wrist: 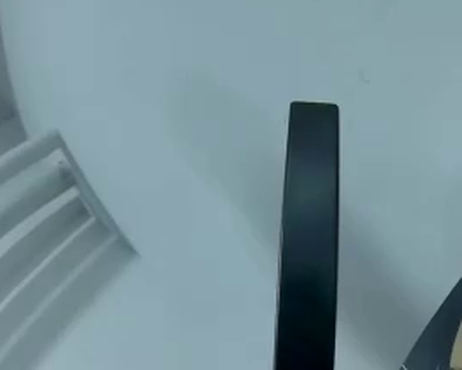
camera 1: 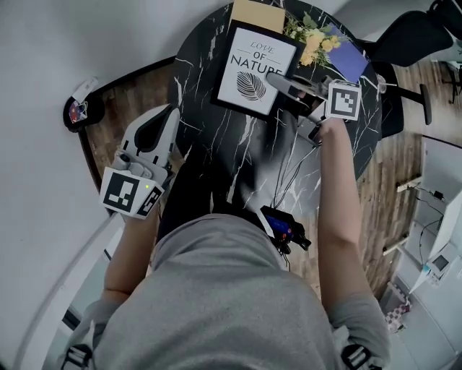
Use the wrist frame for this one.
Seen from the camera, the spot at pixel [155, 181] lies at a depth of 32.4 in.
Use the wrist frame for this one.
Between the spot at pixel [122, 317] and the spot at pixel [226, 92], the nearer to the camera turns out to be the spot at pixel [226, 92].
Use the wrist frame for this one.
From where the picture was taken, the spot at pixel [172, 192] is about 31.4 in away.
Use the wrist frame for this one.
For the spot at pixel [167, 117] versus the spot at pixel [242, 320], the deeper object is the spot at pixel [242, 320].
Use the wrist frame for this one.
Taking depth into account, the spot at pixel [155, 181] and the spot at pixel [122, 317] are 28.6 in apart.
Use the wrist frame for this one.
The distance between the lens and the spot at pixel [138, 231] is 44.8 in.
